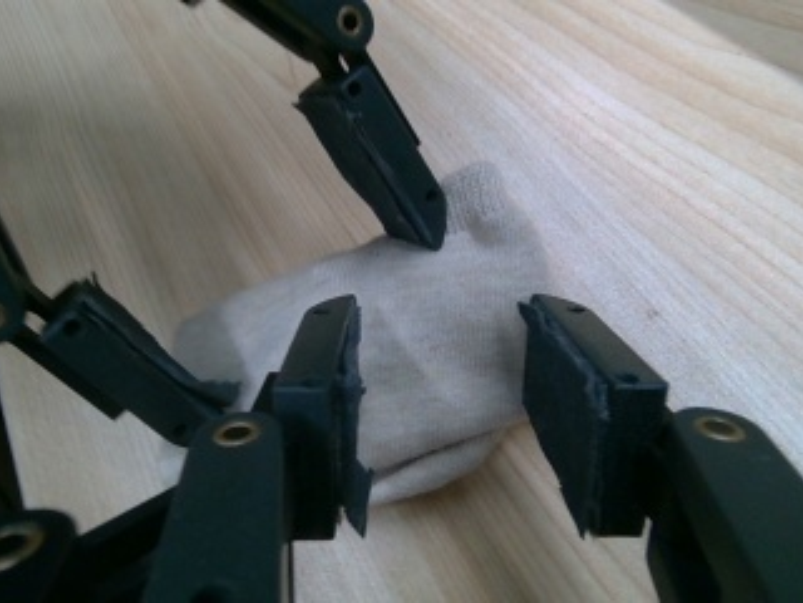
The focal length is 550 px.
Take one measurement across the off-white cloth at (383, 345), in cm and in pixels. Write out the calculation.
Real size ≈ 5.2 cm
Edge pixels: (335, 257), (454, 475)
Apparent size = √((454 − 335)² + (475 − 257)²) = 248 px
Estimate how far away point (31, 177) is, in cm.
19.8
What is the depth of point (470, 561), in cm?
11.6
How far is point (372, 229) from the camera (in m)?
0.159
